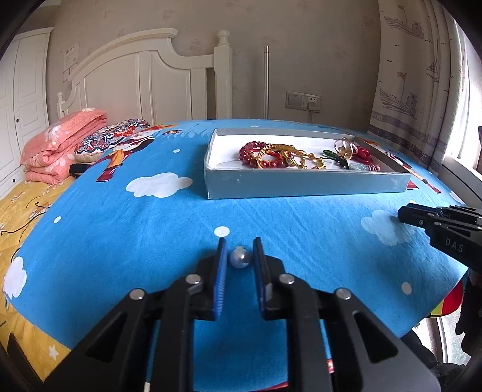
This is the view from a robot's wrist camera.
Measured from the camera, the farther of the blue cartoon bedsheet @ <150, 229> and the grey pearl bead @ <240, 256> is the blue cartoon bedsheet.
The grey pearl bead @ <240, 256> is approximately 0.6 inches in width.
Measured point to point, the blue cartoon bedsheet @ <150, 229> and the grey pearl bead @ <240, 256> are 3.3 inches apart.
